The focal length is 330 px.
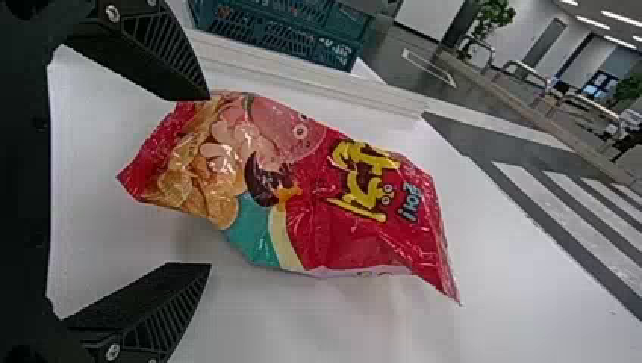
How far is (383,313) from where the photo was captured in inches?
9.35

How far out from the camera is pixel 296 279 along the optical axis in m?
0.23

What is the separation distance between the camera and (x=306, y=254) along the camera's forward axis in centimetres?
20.8

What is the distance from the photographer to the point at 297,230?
0.21 meters

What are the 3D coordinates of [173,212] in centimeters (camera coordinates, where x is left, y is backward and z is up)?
(10.9, -23.3, -2.3)

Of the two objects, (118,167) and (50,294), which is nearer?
(50,294)

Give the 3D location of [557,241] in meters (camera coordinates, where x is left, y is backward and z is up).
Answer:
(-1.660, -2.336, -0.439)

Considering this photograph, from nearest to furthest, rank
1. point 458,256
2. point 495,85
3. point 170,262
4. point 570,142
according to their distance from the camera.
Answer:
point 170,262, point 458,256, point 570,142, point 495,85

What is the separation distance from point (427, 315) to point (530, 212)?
9.070 feet

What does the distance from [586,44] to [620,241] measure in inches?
430.06

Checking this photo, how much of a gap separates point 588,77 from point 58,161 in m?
14.03

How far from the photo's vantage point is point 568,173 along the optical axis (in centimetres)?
401.8

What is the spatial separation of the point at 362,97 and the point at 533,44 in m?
13.43

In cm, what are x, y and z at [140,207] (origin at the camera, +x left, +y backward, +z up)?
(12.8, -22.4, -1.9)

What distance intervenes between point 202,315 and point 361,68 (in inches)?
27.91

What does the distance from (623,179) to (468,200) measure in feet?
19.95

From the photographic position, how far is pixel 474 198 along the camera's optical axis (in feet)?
1.48

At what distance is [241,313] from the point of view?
0.19m

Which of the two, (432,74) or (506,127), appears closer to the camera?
(506,127)

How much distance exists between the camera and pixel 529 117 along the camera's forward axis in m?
5.99

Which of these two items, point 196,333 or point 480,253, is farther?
point 480,253

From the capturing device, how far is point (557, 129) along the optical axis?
5678 mm

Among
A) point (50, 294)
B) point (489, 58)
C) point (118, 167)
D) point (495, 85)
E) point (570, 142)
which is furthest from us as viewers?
point (489, 58)
